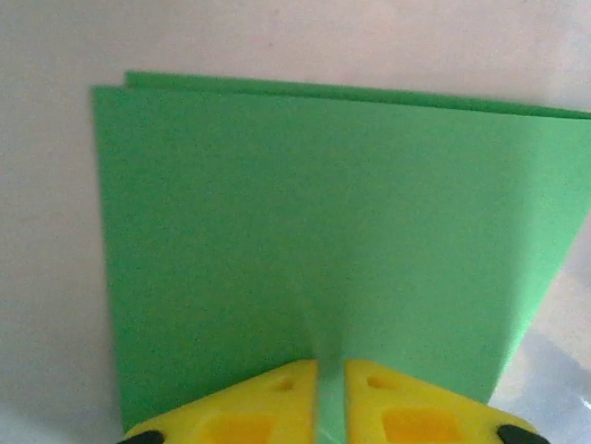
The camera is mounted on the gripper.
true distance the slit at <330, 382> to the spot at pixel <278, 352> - 1.9 centimetres
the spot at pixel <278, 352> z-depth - 8.7 centimetres
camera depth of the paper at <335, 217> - 7.7 centimetres
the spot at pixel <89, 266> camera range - 6.4 centimetres
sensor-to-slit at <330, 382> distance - 9.8 centimetres
